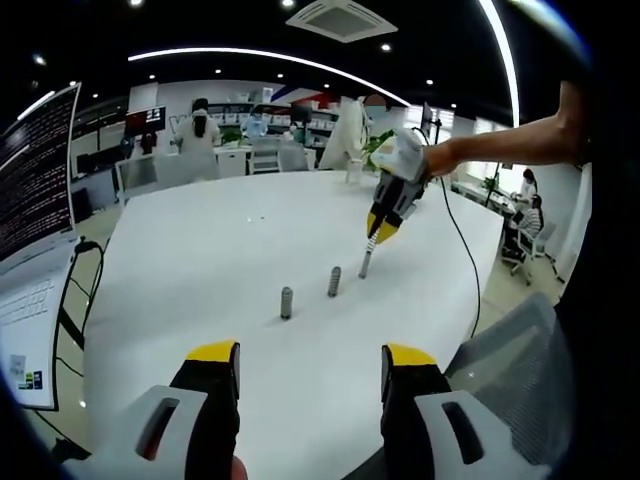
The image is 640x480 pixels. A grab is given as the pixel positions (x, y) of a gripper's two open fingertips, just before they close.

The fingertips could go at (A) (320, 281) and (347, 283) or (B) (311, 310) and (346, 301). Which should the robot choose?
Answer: A

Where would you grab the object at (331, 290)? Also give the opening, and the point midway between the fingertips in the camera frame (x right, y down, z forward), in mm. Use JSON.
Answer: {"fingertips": [[318, 287], [348, 279]], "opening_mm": 58, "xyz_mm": [32, 56, 350]}

